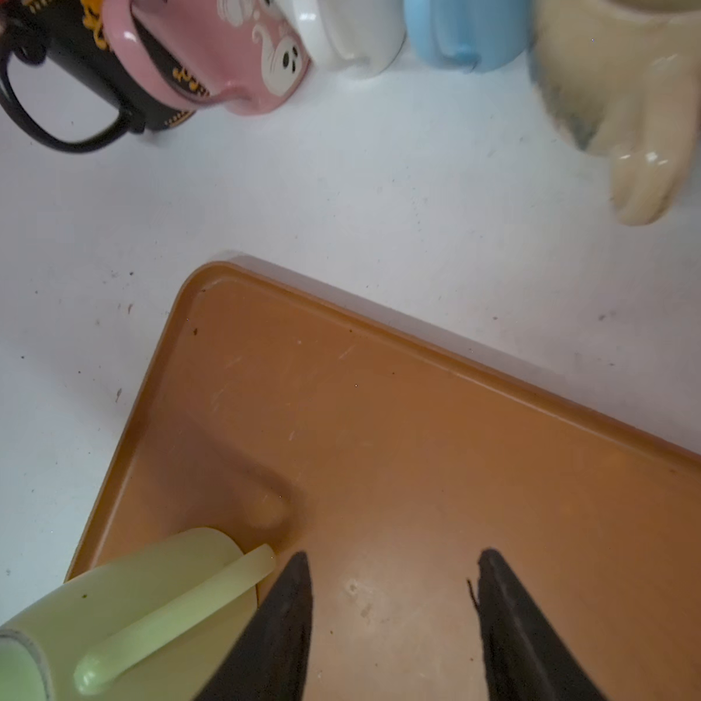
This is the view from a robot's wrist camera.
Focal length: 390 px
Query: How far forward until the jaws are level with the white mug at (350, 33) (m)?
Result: Approximately 0.208 m
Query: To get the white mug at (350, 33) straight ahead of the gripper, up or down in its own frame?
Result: Up
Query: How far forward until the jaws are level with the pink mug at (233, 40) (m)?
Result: Approximately 0.229 m
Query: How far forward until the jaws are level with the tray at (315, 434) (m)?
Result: Approximately 0.134 m
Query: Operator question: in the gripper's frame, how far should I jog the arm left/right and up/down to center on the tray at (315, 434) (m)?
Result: 0.049 m left, 0.065 m down
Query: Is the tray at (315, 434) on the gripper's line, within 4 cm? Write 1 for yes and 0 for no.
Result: 0
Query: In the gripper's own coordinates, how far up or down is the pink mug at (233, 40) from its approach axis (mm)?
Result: 139 mm up
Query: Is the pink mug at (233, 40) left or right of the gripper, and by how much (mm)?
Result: 99 mm left
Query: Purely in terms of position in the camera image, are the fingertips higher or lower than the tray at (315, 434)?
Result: Lower
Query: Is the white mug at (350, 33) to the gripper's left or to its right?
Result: Left
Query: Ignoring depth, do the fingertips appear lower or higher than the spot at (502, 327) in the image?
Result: Lower
